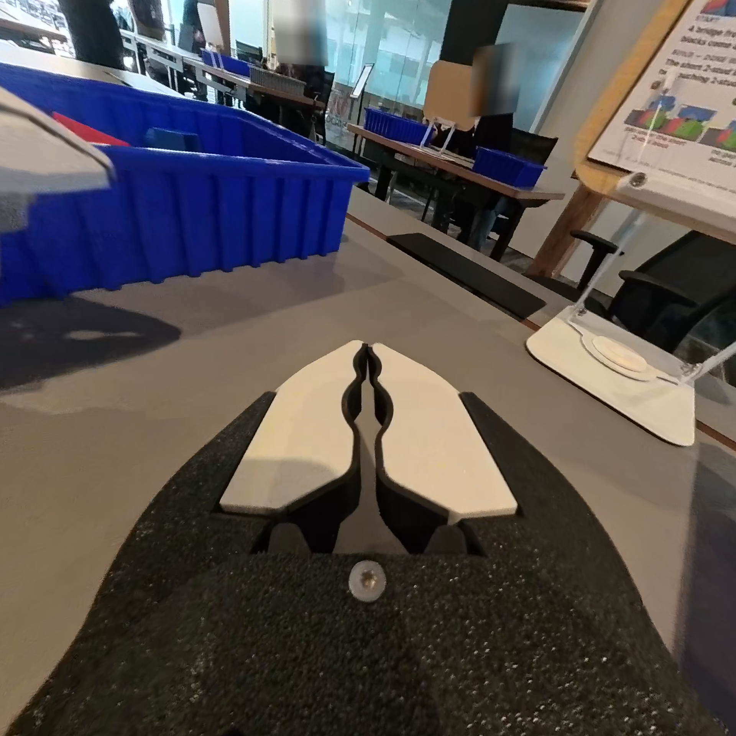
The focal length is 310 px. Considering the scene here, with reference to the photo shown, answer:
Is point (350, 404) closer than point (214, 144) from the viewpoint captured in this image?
Yes

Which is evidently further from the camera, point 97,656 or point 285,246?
point 285,246

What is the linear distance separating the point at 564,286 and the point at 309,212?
5.079ft

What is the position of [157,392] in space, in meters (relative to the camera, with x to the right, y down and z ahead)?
(-0.130, 0.015, 0.191)

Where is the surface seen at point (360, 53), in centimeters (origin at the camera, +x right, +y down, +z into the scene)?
(-9.3, -413.4, 406.4)

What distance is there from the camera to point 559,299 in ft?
1.613

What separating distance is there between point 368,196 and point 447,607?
2.472 feet

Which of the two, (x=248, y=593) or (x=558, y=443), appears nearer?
(x=248, y=593)

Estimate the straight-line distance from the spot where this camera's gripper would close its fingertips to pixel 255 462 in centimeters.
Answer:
8.2

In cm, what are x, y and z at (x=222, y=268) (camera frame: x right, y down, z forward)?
(-14.5, -9.9, 30.7)

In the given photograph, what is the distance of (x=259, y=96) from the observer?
102.32 inches

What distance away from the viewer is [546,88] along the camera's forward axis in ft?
9.698

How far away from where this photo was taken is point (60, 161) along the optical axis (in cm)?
10.3

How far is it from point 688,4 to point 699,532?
0.433 meters

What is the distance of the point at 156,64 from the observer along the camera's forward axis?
3593 mm

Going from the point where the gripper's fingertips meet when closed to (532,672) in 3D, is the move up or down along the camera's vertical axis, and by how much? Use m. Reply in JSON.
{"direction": "down", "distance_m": 0.049}

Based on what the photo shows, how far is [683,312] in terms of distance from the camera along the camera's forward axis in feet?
3.456

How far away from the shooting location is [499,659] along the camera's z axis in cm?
4.1

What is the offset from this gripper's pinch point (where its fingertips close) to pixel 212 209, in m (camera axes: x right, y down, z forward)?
(-0.134, -0.127, 0.124)

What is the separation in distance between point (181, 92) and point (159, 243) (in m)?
5.150

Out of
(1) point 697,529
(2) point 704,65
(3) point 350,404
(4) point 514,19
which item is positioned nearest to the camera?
(3) point 350,404

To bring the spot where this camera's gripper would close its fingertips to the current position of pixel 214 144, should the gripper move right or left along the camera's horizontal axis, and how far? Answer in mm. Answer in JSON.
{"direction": "left", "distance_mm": 220}

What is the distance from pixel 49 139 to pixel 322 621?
6.21 inches

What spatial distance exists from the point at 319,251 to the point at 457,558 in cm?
38.9

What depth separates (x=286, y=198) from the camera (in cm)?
30.5

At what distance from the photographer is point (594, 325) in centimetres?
42.7

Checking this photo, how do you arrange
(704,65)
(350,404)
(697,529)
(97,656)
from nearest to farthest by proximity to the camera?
(97,656)
(350,404)
(697,529)
(704,65)
